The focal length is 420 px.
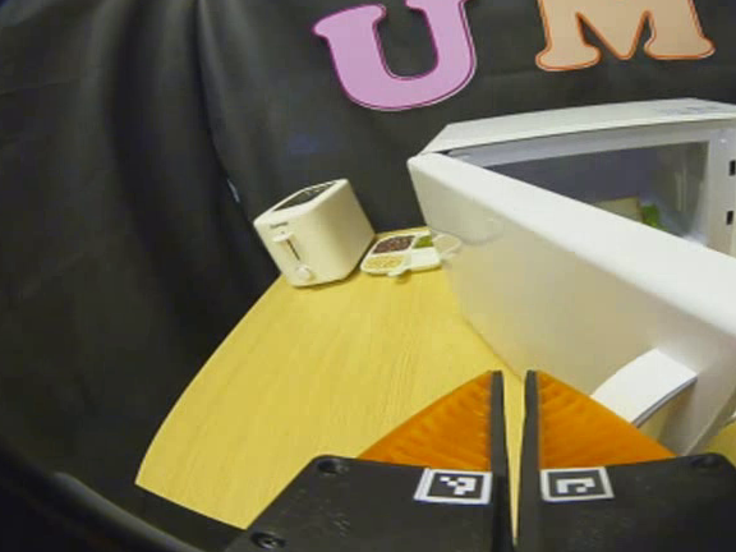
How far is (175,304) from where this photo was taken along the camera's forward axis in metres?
0.77

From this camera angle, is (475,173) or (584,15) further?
(584,15)

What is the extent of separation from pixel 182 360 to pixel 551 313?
2.520ft

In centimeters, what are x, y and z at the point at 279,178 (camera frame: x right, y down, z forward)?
(-20.0, -22.5, 84.4)

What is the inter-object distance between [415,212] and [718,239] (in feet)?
1.89

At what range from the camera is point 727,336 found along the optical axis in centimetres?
8.3

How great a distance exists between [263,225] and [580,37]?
0.65 meters

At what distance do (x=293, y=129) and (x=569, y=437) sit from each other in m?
0.80

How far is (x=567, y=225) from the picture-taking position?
16.3 centimetres

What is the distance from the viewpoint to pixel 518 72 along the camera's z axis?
593 millimetres

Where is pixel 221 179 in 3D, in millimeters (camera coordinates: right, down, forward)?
(-338, -221, 847)

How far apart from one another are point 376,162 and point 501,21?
0.38m

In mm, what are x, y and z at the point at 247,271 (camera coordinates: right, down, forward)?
(-288, -5, 935)

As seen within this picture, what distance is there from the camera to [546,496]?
0.217 ft

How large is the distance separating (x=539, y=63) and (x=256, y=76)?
0.55 metres

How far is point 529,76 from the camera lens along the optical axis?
591mm

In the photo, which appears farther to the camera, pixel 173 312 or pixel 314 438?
pixel 173 312

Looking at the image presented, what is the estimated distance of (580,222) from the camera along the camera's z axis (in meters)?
0.16

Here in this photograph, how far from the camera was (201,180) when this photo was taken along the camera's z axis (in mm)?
801

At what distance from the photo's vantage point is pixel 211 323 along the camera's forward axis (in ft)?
2.79

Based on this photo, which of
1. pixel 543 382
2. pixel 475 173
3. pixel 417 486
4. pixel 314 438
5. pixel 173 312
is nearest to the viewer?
pixel 417 486

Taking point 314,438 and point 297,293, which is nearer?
point 314,438

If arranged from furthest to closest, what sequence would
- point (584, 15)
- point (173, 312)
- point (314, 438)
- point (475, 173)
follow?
1. point (173, 312)
2. point (584, 15)
3. point (314, 438)
4. point (475, 173)
